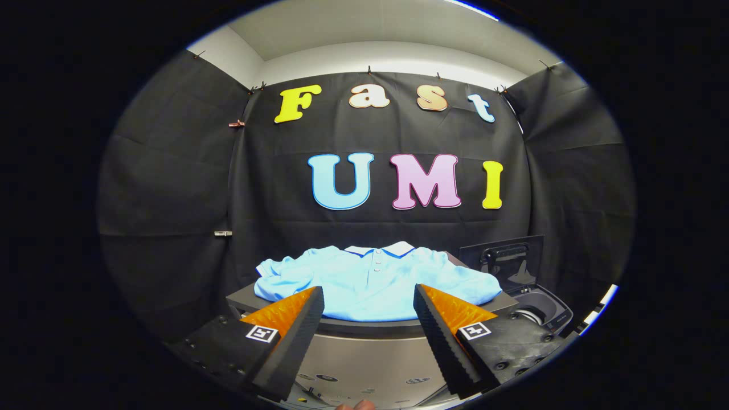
What is the distance between the camera and pixel [512, 271]?
1) 0.257 metres
2) 0.427 metres
3) 0.093 metres
4) 0.155 metres
2) 0.427 metres
Estimate, in the real 3D scene, the distance from pixel [259, 129] to pixel [476, 265].
1) 0.136 metres
2) 0.606 metres
3) 0.287 metres
4) 1.279 metres
4) 1.279 metres
Can you tell how far pixel [286, 162] is from the camera?
1) 0.884 metres
2) 1.675 metres
1) 0.884 metres
What depth would a depth sensor at the camera report for pixel [476, 265]?
1) 0.980 metres
2) 0.456 metres
2) 0.456 metres
